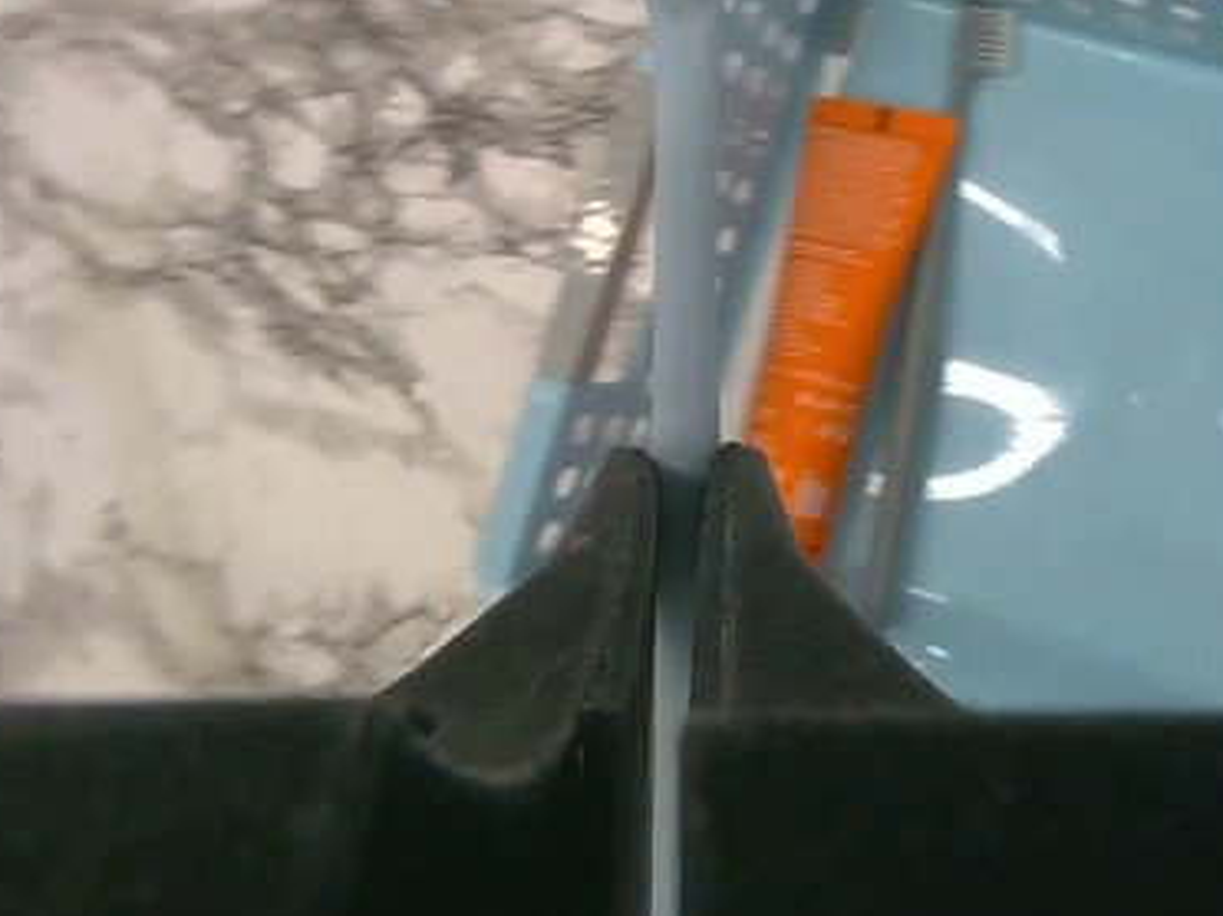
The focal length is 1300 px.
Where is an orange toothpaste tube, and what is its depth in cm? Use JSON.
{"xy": [858, 304], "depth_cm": 36.0}
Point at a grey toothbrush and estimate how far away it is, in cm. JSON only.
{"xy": [927, 275], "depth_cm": 36.7}
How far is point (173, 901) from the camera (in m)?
0.034
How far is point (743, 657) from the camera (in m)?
0.086
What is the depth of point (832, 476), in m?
0.360
